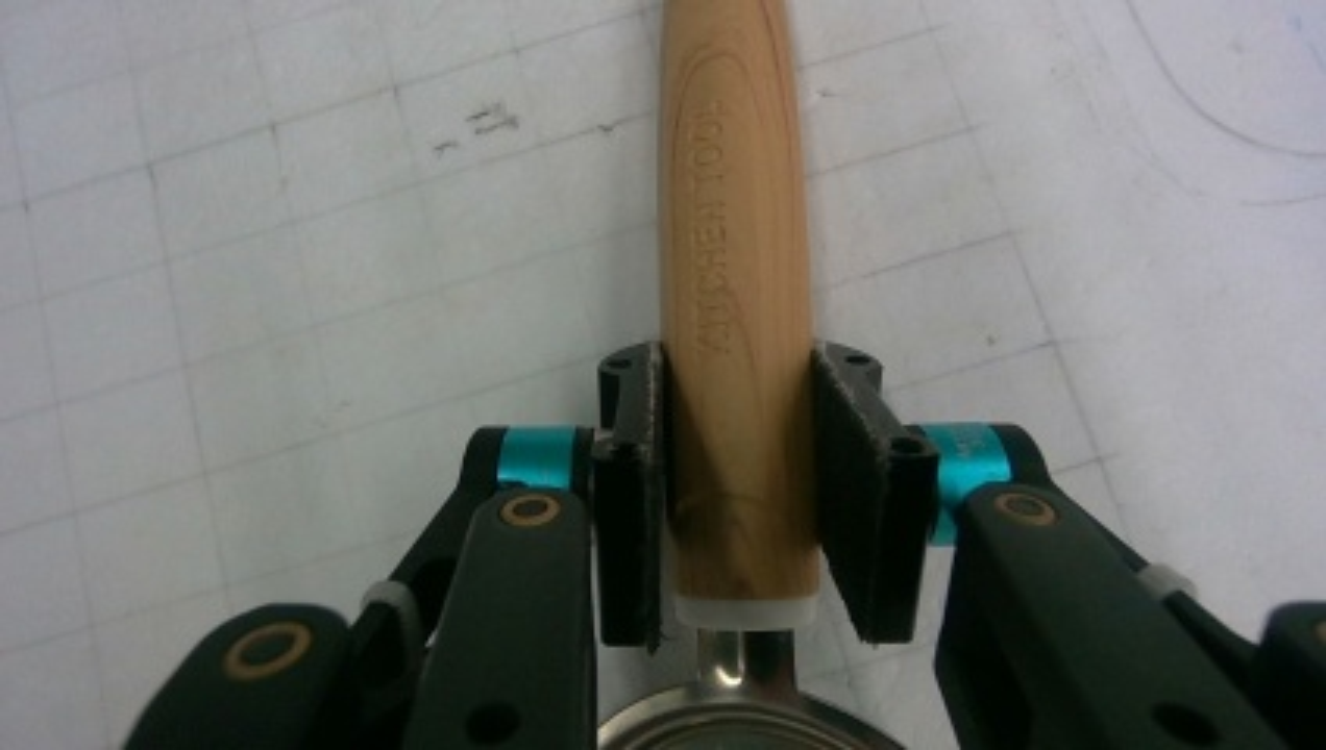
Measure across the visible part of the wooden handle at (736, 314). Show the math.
Actual size ≈ 1.8 cm
Edge pixels: (663, 317), (807, 312)
Size in the image = sqrt((807 - 663)^2 + (317 - 312)^2) = 144 px
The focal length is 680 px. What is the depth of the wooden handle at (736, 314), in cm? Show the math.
Depth = focal length * actual size / size in the image = 680 * 1.8 / 144 = 8.5 cm
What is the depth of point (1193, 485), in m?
0.105
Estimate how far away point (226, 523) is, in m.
0.114
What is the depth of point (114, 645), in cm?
11.2
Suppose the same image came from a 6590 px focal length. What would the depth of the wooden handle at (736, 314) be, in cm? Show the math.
Depth = focal length * actual size / size in the image = 6590 * 1.8 / 144 = 82.4 cm
